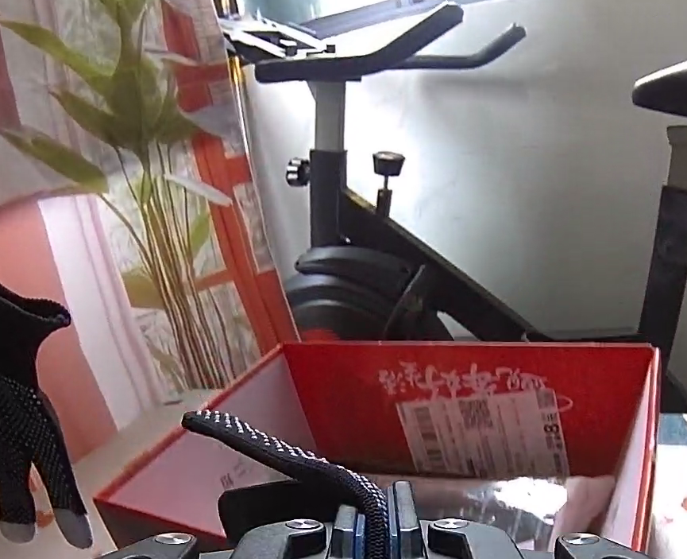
### The spot at (37, 67) — depth (cm)? Format: JSON
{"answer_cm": 61.4}

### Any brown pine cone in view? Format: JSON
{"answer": false}

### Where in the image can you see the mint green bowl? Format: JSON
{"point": null}

